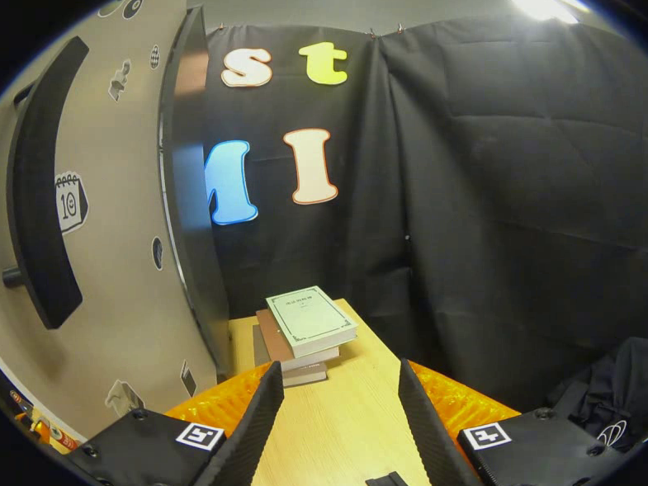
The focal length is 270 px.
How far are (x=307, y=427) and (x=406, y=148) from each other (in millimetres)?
932

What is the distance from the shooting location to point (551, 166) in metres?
0.47

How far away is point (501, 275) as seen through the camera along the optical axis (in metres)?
0.64

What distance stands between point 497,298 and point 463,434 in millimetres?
770

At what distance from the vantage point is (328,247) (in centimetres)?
88.0

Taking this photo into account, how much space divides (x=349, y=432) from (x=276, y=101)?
1.01 meters

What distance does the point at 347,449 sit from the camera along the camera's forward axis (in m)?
0.33

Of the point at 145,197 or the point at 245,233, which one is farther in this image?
the point at 245,233

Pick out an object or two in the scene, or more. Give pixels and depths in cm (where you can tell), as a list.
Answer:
- dark bag [636,384]
- open door [116,228]: 16.3 cm

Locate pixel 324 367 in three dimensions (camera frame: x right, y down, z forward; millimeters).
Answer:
(-4, 316, 530)

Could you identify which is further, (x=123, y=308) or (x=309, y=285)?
(x=309, y=285)

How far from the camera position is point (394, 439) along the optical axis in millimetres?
341

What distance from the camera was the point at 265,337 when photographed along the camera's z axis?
0.58 meters

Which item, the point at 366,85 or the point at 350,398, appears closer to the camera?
the point at 350,398

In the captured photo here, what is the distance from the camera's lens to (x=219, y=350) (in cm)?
39.1

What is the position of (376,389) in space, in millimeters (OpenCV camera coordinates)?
(110, 358, 477)

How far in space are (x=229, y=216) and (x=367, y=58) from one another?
87.3cm

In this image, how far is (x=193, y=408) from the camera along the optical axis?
0.08m
